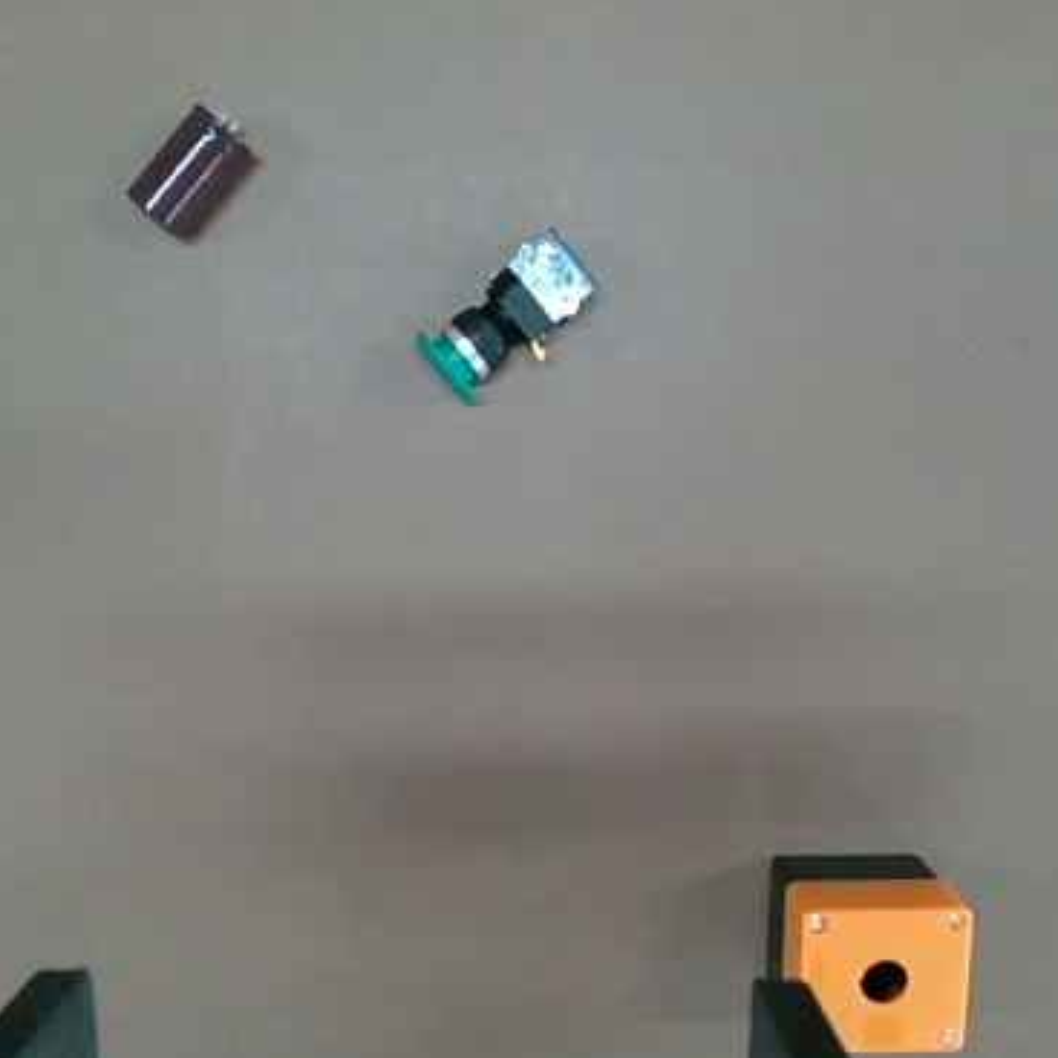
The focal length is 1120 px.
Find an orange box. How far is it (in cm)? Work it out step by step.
Position in the image: (874, 929)
Opposite edges: (870, 857), (870, 1050)
Span in pixels = 1050 - 857 = 193 px
Actual span ≈ 9.0 cm
Depth = focal length · actual span / span in pixels = 1120 · 9.0 / 193 = 52.2 cm
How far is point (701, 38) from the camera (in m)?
0.494
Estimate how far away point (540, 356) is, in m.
0.504
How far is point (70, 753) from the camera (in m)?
0.552
